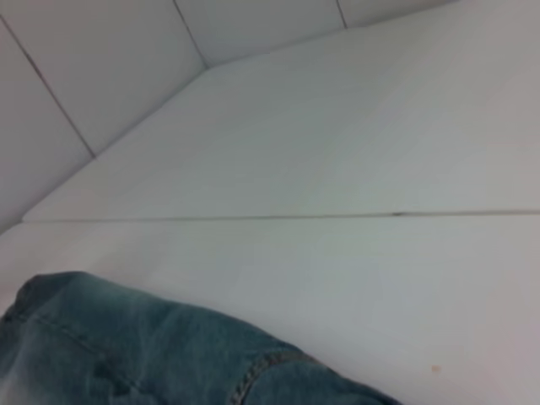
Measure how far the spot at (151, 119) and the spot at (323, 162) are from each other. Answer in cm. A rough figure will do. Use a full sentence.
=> The distance from the spot at (151, 119) to the spot at (323, 162) is 62 cm.
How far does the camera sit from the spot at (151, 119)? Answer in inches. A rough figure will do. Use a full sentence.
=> Seen from the camera, the spot at (151, 119) lies at a depth of 43 in.
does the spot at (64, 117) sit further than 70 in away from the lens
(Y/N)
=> N
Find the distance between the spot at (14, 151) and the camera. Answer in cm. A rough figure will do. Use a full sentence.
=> In camera coordinates, the spot at (14, 151) has a depth of 88 cm.
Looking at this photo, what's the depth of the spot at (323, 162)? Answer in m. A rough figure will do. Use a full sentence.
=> The spot at (323, 162) is at a depth of 0.56 m.
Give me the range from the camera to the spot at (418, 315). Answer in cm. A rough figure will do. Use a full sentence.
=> The distance between the lens and the spot at (418, 315) is 32 cm.
